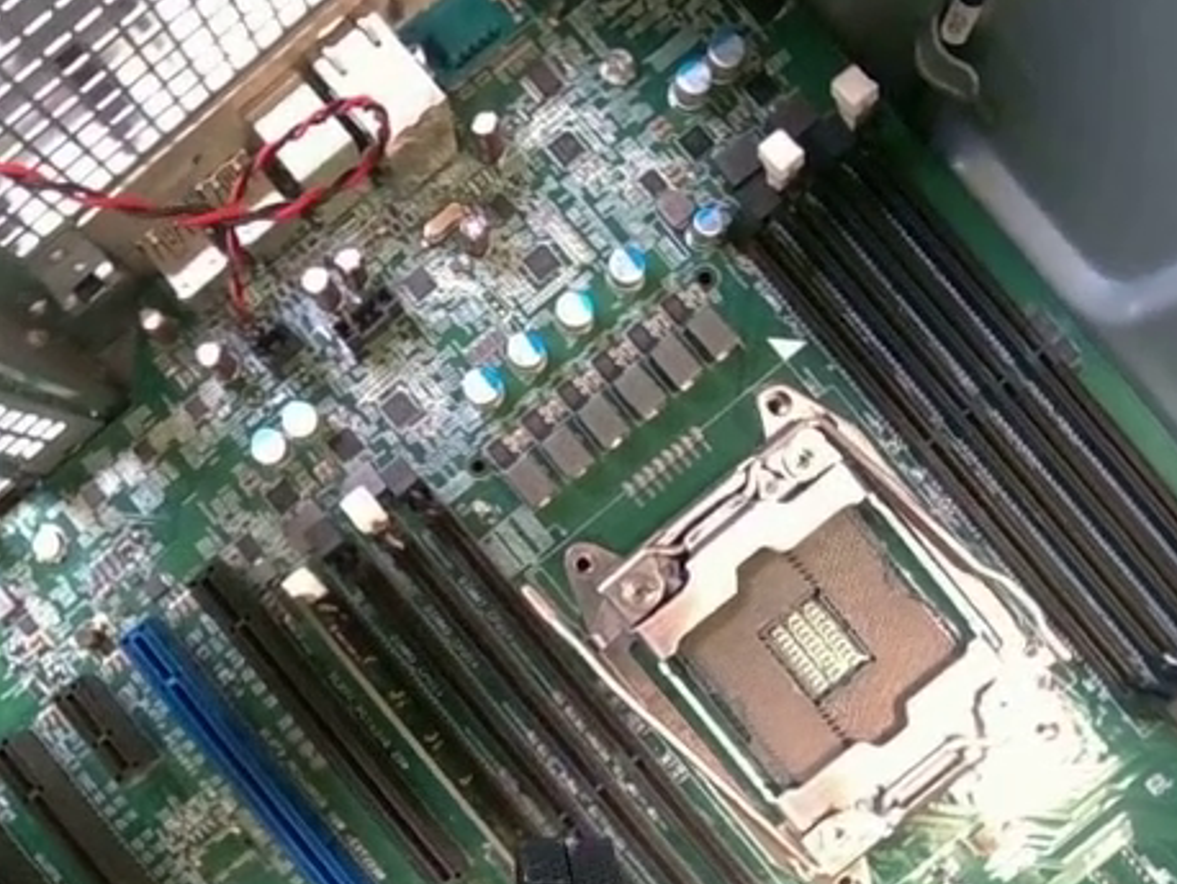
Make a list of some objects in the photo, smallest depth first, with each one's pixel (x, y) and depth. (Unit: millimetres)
black PCIe slot: [782, 260]; 221 mm
black RAM slot: [91, 707]; 224 mm
black PCIe slot: [489, 787]; 227 mm

